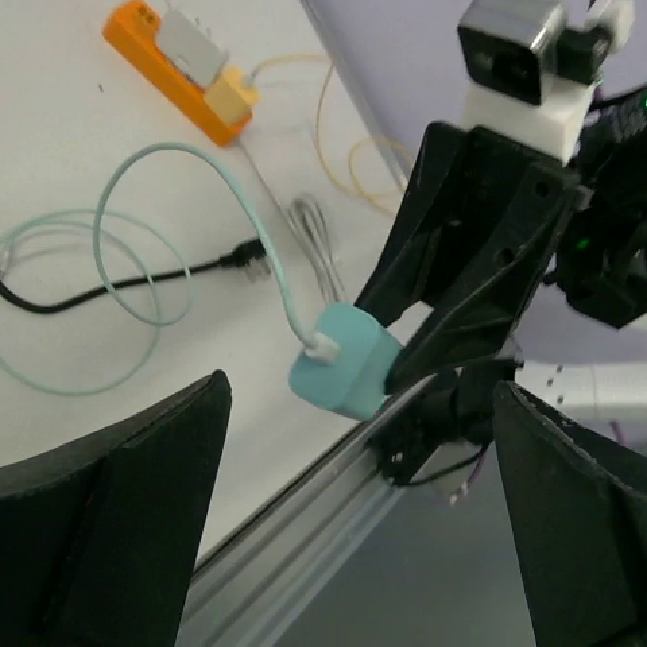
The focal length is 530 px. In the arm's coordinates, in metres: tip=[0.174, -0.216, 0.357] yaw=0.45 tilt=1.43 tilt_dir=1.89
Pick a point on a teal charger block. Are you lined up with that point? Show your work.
Teal charger block: at (347, 387)
Where the gripper would land if lowered vertically: (33, 516)
Gap right in the image: about 0.031 m
Gap up in the image: about 0.022 m
Image right, in the arm's axes = (cos(yaw), sin(yaw)) = (cos(0.45), sin(0.45)) = (0.900, 0.435)
Image up, in the arm's axes = (-sin(yaw), cos(yaw)) = (-0.435, 0.900)
Move = gap right * image right + gap up * image up = 0.031 * (0.900, 0.435) + 0.022 * (-0.435, 0.900) = (0.018, 0.033) m
New position = tip + move = (0.174, -0.216) + (0.018, 0.033) = (0.192, -0.183) m
Length of the move = sqrt(0.018^2 + 0.033^2) = 0.038 m
Lined up (within 0.02 m)? 0.038 >= 0.02, so no
